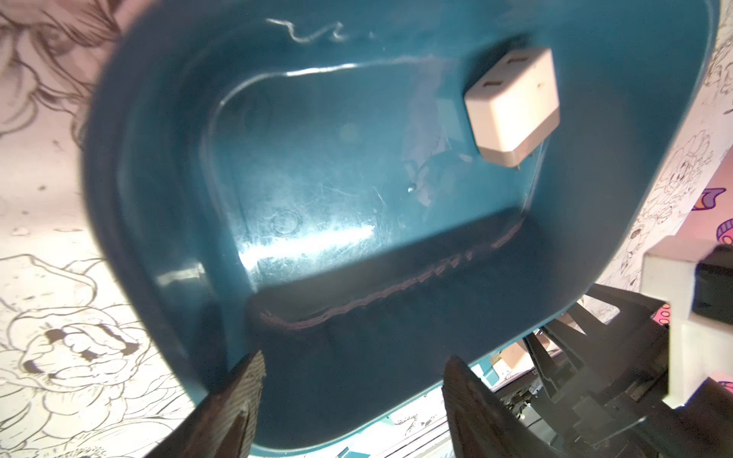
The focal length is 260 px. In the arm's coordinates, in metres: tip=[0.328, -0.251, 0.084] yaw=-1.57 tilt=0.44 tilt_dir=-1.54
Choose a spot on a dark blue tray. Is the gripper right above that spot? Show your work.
Dark blue tray: pixel (311, 226)
Spot straight below the gripper: (306, 269)
Offset right in the picture ≈ 0.005 m
Offset up in the picture ≈ 0.026 m
Picture right, in the arm's axes = (cos(yaw), sin(yaw)) = (cos(-1.57), sin(-1.57)) = (0.001, -1.000)
Picture up, in the arm's axes = (-sin(yaw), cos(yaw)) = (1.000, 0.001)
Move = offset right × picture right + offset up × picture up = 0.005 × (0.001, -1.000) + 0.026 × (1.000, 0.001) = (0.026, -0.005) m
Target = tip + move = (0.328, -0.251) + (0.026, -0.005) = (0.354, -0.256) m
Distance to move = √(0.026² + (-0.005)²) = 0.026 m
Lined up (within 0.02 m)? 0.026 ≥ 0.02, so no
